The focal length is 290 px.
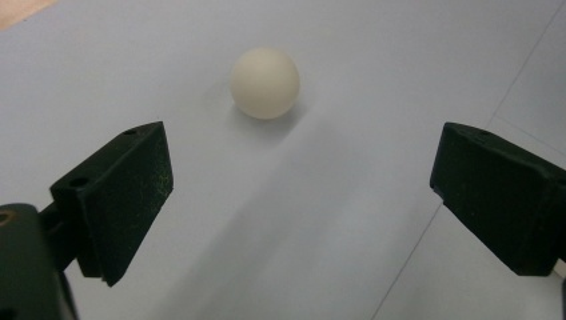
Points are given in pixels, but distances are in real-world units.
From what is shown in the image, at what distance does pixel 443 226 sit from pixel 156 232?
0.150m

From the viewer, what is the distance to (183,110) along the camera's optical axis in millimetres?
180

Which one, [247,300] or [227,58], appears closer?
[247,300]

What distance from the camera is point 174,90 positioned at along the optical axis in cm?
18.6

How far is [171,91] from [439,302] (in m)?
0.191

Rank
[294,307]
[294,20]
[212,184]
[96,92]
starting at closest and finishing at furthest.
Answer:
[294,307] < [212,184] < [96,92] < [294,20]

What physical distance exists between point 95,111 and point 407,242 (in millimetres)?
196

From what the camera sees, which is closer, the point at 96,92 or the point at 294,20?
the point at 96,92

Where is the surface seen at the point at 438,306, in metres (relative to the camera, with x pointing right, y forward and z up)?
(0.074, 0.136, -0.069)

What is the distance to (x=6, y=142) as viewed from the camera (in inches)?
6.53

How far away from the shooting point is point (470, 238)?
0.151 m

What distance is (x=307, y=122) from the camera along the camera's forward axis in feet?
0.588

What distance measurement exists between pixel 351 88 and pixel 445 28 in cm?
10.2

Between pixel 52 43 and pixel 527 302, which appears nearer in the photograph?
pixel 527 302

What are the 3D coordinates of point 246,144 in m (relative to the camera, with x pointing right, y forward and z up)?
(-0.021, 0.171, 0.009)

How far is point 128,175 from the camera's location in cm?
7.3

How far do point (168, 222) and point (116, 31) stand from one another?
6.00 inches

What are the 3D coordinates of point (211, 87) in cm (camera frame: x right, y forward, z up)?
(-4.6, 18.8, 4.7)

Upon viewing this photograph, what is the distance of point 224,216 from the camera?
5.95 inches

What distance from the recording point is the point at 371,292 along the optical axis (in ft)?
0.452

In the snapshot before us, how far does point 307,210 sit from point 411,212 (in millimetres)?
57

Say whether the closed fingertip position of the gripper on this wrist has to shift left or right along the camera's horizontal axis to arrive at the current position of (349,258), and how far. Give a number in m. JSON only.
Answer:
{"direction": "right", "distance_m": 0.028}

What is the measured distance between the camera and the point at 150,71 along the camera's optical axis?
19.2 cm

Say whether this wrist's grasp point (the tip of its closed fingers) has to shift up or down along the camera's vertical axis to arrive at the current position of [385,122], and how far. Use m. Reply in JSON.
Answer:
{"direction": "up", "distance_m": 0.019}

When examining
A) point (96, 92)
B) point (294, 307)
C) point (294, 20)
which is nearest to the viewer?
point (294, 307)

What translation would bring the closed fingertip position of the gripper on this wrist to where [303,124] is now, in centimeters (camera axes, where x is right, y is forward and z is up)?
(0.8, 7.0, 1.7)

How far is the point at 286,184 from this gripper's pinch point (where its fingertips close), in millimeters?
56
